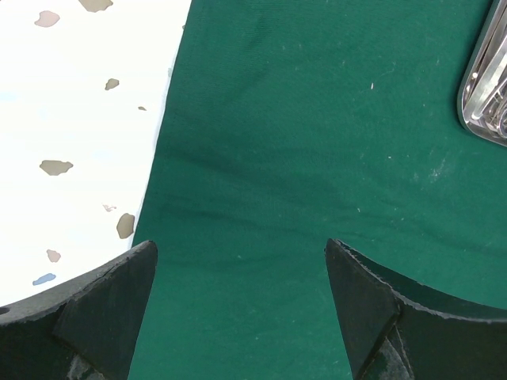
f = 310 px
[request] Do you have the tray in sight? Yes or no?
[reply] yes
